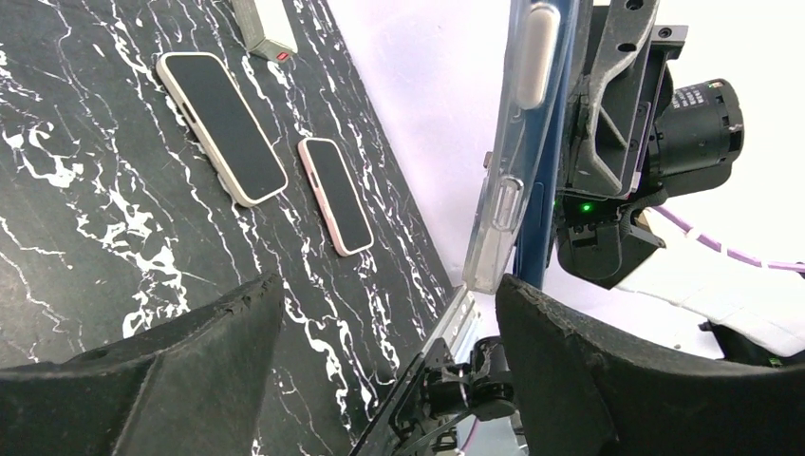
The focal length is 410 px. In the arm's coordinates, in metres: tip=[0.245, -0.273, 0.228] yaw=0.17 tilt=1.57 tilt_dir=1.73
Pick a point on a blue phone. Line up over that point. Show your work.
Blue phone: pixel (536, 249)
Spot straight below the gripper: (89, 386)
Error right in the picture: about 0.001 m
Error up in the picture: about -0.006 m (as if seen from straight overhead; perspective puts the point's pixel above the landing spot)
Picture right, in the arm's axes = (cos(yaw), sin(yaw)) = (cos(0.17), sin(0.17)) = (0.986, 0.169)
Picture up, in the arm's axes = (-sin(yaw), cos(yaw)) = (-0.169, 0.986)
Move = error right * picture right + error up * picture up = 0.001 * (0.986, 0.169) + (-0.006) * (-0.169, 0.986) = (0.002, -0.006) m
Target = tip + move = (0.245, -0.273) + (0.002, -0.006) = (0.247, -0.279) m
Distance to move = sqrt(0.002^2 + (-0.006)^2) = 0.006 m
Lined up before moving (within 0.02 m)? 0.006 < 0.02, so yes
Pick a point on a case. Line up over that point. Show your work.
Case: pixel (517, 142)
Spot straight below the gripper: (89, 386)
Error right in the picture: about -0.039 m (as if seen from straight overhead; perspective puts the point's pixel right of the landing spot)
Error up in the picture: about -0.004 m
Picture right, in the arm's axes = (cos(yaw), sin(yaw)) = (cos(0.17), sin(0.17)) = (0.986, 0.169)
Picture up, in the arm's axes = (-sin(yaw), cos(yaw)) = (-0.169, 0.986)
Move = error right * picture right + error up * picture up = -0.039 * (0.986, 0.169) + (-0.004) * (-0.169, 0.986) = (-0.038, -0.011) m
Target = tip + move = (0.245, -0.273) + (-0.038, -0.011) = (0.207, -0.284) m
Distance to move = sqrt((-0.038)^2 + (-0.011)^2) = 0.040 m
Lined up before moving (within 0.02 m)? 0.040 >= 0.02, so no
